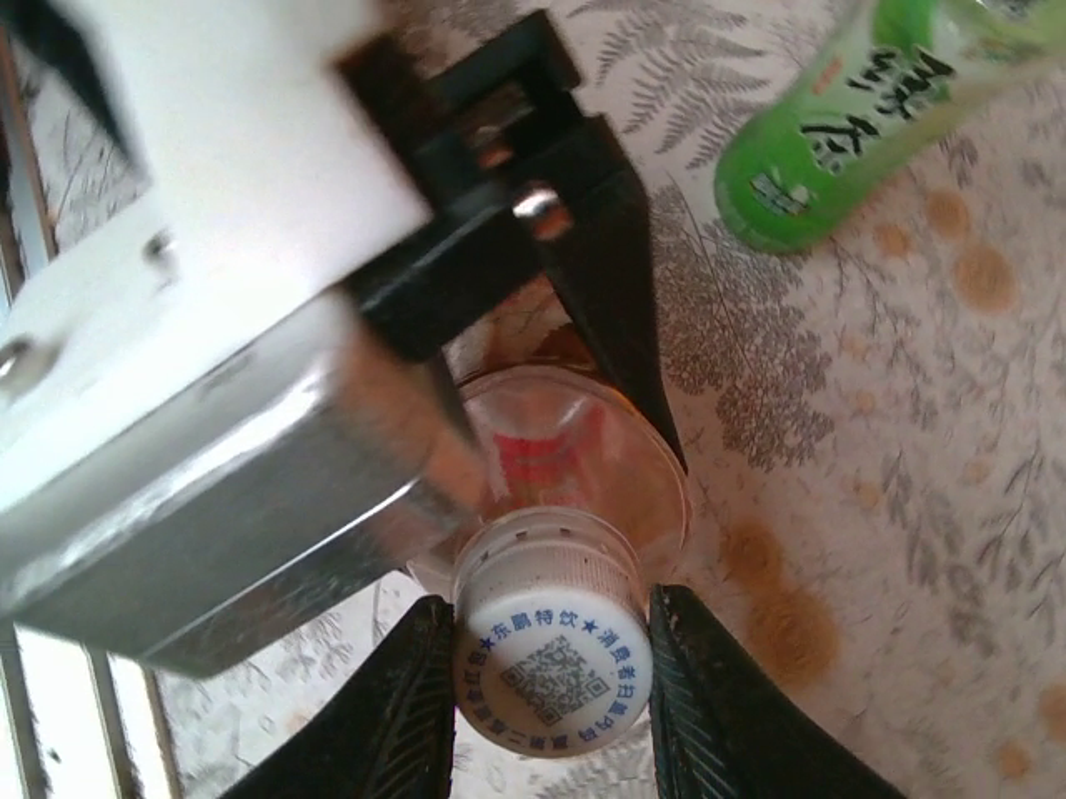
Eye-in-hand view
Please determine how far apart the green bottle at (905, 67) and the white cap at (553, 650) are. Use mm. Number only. 223
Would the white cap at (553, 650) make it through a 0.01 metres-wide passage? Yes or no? no
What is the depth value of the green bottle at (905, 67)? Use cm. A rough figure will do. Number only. 21
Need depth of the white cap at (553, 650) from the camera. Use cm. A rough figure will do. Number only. 7
